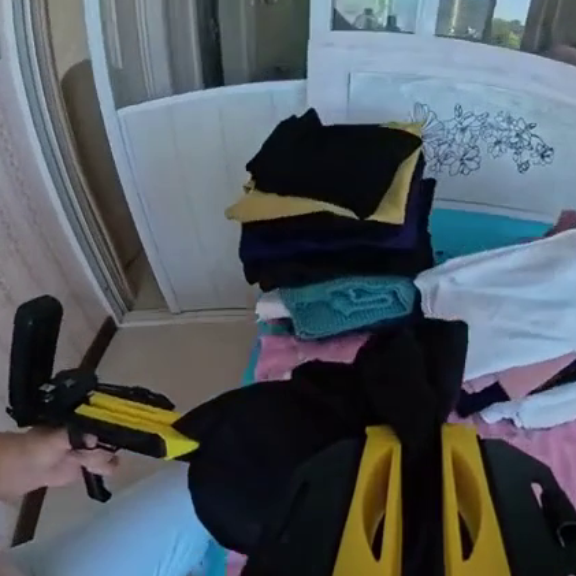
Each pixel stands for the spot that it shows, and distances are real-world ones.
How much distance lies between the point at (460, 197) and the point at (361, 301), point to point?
about 46.4cm
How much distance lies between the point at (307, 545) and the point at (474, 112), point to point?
about 85.0cm
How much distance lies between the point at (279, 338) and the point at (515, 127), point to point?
about 63.7cm
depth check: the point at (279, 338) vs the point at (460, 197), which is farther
the point at (460, 197)
